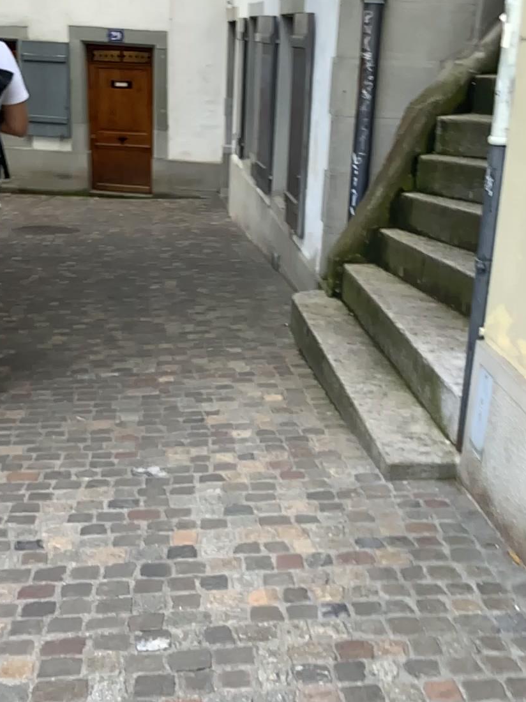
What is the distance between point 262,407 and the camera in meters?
4.48

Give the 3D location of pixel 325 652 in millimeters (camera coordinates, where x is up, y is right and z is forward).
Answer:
(-745, 154, 2488)

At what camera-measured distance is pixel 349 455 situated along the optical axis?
3844mm

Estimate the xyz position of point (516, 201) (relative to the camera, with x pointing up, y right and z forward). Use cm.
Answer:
(46, 78, 319)

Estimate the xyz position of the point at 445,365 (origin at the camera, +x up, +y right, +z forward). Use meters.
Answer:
(-0.06, 0.74, 4.16)

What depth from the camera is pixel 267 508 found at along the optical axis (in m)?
3.38

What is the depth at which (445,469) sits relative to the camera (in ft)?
12.0

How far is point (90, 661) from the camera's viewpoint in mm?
2458

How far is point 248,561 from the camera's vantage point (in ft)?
9.84

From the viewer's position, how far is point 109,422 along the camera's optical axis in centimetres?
434

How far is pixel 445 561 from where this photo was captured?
9.79 ft

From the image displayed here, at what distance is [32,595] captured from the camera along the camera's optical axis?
2795 mm
